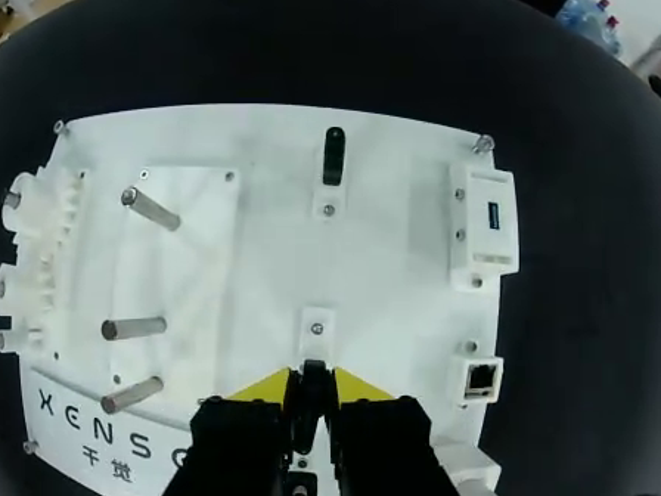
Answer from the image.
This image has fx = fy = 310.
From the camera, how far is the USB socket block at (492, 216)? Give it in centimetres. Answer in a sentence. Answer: In camera coordinates, the USB socket block at (492, 216) has a depth of 13.0 cm.
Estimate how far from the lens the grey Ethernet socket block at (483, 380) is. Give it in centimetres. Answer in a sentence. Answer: The grey Ethernet socket block at (483, 380) appears at a camera distance of 12.1 cm.
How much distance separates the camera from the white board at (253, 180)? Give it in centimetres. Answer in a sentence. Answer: The distance between the lens and the white board at (253, 180) is 15.0 cm.
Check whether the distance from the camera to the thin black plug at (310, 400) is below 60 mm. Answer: no
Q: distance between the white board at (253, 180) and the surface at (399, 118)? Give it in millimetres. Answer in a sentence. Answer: In the real scene, the white board at (253, 180) and the surface at (399, 118) are separated by 86 mm, point to point.
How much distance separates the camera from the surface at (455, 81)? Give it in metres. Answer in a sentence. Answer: The z-distance from the camera to the surface at (455, 81) is 0.175 m.
